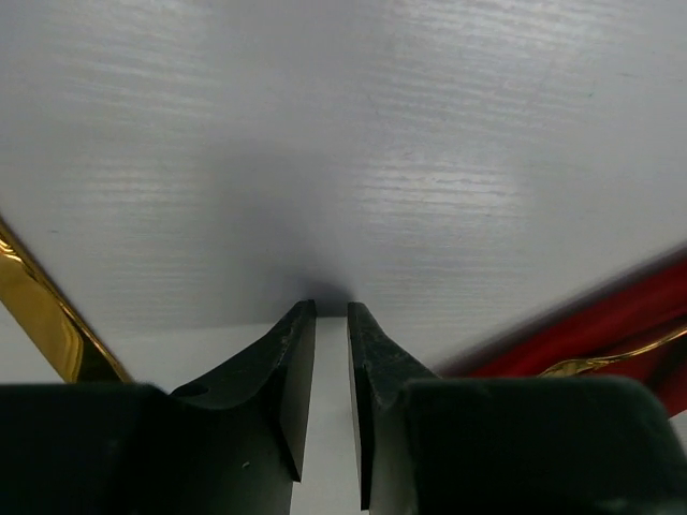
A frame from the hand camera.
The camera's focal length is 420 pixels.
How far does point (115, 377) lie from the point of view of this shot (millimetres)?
152 millimetres
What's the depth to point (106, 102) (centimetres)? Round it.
11 centimetres
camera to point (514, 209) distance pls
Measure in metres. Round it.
0.14 metres
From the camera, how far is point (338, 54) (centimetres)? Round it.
11 centimetres
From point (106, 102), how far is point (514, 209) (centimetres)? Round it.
12 centimetres
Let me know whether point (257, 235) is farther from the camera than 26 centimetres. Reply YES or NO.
NO
